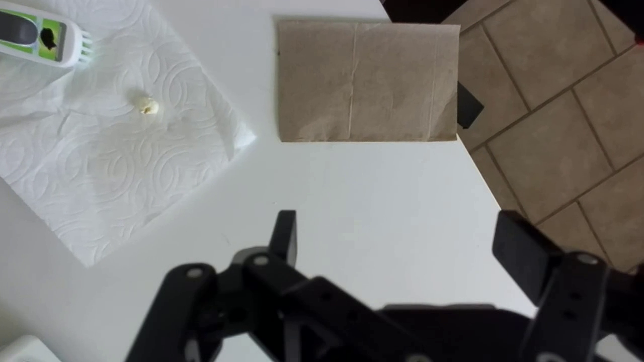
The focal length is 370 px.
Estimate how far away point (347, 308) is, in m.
0.086
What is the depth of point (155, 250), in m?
0.336
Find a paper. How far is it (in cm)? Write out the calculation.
Pixel: (370, 73)
Endpoints: (278, 81), (457, 81)
Apparent span = 457 − 278 = 179 px
True span ≈ 16.3 cm
Distance = focal length × true span ÷ apparent span = 370 × 16.3 ÷ 179 = 33.7 cm
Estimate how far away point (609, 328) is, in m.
0.115
